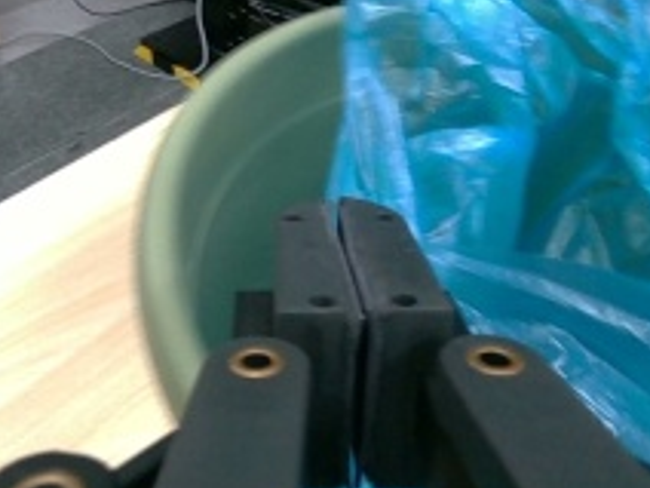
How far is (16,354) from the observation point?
335 millimetres

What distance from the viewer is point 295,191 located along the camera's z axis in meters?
0.23

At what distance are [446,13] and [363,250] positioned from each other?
133mm

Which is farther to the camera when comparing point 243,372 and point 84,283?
point 84,283

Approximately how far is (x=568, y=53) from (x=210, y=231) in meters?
0.12

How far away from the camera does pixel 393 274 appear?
91mm

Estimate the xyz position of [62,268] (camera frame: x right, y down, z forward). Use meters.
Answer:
(-0.152, 0.014, 0.376)

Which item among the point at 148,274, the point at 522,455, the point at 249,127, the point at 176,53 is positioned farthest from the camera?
the point at 176,53

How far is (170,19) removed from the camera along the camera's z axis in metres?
1.78

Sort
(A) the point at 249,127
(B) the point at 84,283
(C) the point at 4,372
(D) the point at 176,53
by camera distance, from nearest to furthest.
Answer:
(A) the point at 249,127, (C) the point at 4,372, (B) the point at 84,283, (D) the point at 176,53

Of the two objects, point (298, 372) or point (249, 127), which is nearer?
point (298, 372)

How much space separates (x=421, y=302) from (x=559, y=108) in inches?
5.74

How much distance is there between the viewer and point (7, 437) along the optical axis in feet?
1.00

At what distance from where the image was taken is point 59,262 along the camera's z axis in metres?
0.38

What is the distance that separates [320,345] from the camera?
83mm

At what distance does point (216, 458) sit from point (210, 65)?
1.64m

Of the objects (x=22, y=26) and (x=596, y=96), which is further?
(x=22, y=26)

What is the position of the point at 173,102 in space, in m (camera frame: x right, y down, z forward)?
(-0.359, -0.333, 1.539)

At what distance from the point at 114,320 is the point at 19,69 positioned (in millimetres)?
1421

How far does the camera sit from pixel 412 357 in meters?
0.08

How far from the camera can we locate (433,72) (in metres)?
0.20

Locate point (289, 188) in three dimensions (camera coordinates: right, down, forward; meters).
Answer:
(-0.012, -0.019, 0.228)

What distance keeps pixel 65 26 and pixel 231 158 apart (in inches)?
68.14
